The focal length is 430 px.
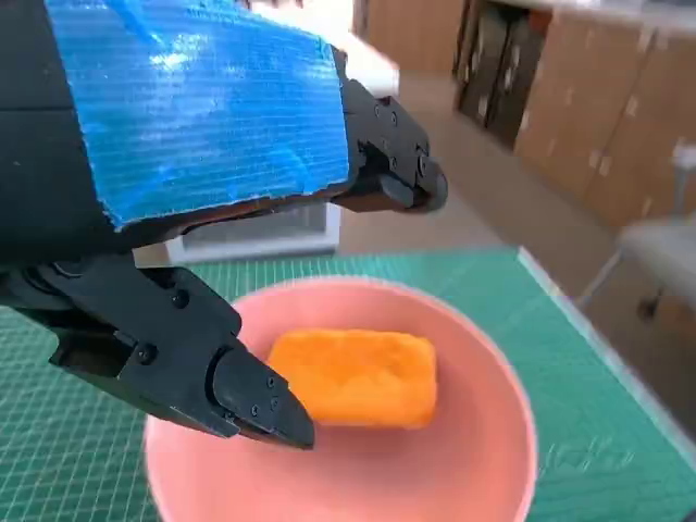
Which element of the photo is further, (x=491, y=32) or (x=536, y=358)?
(x=491, y=32)

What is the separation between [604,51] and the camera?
190.4 centimetres

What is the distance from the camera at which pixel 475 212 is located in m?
2.016

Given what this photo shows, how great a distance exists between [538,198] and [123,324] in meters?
2.367

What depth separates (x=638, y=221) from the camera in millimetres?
1790

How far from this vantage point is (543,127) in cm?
230.5

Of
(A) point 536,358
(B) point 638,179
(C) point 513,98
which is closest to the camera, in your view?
(A) point 536,358

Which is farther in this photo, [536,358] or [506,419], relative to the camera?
[536,358]

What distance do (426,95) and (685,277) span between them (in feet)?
9.576

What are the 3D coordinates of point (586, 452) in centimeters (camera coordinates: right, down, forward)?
(17.2, 13.5, 30.2)

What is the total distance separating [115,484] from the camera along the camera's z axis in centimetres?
26.7

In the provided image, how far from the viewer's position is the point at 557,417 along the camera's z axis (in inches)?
12.81

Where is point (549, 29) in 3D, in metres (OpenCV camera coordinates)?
(1.064, -1.226, 2.211)

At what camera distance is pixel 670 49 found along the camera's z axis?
1.619 m

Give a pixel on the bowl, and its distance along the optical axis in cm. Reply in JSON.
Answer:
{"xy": [479, 458], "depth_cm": 23.5}

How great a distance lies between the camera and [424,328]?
0.287 metres

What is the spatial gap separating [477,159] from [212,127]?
269.7 cm

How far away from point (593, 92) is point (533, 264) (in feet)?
6.313
